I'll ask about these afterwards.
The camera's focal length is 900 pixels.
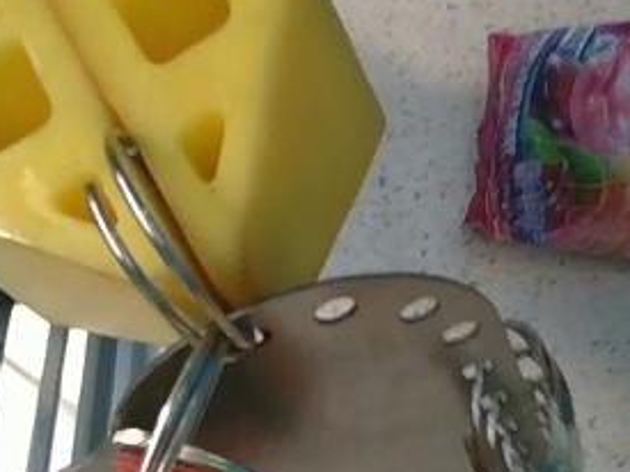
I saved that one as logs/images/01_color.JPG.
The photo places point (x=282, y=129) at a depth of 0.084 m.
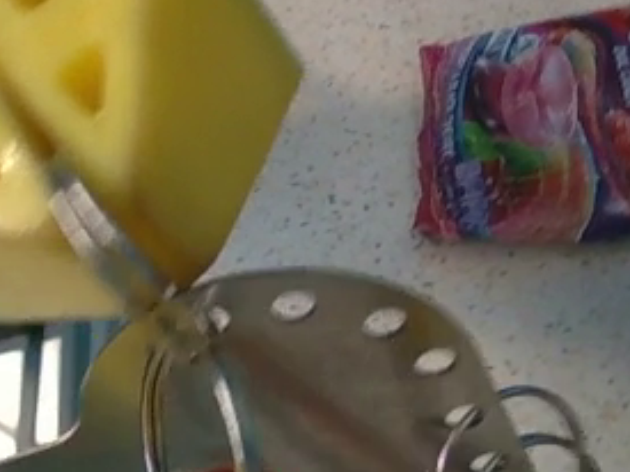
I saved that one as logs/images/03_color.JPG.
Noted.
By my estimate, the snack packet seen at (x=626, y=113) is 0.355 m from the camera.
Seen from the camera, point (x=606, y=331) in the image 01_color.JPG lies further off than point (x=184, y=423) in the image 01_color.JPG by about 0.247 m.
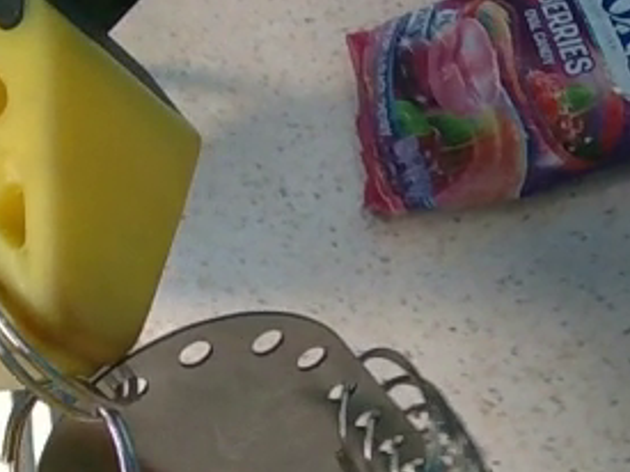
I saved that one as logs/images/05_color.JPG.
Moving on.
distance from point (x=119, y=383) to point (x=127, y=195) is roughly 0.021 m
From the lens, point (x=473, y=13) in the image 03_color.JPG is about 0.466 m away.
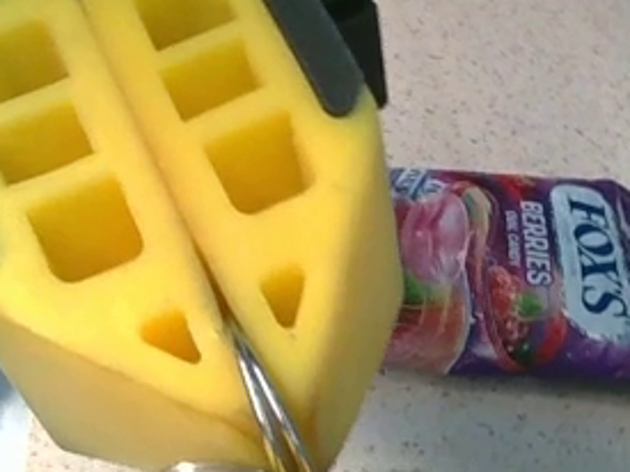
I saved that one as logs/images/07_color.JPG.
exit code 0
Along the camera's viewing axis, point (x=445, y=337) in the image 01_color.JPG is 0.093 m out.
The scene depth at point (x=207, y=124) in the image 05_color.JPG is 0.473 m.
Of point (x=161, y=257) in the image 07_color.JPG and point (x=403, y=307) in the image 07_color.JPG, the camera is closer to point (x=161, y=257) in the image 07_color.JPG.
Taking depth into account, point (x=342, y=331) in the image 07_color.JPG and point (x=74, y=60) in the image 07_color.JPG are 0.044 m apart.
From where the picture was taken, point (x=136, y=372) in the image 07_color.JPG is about 0.087 m away.
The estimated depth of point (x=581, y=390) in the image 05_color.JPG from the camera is 0.323 m.
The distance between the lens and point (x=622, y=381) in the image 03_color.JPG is 0.318 m.
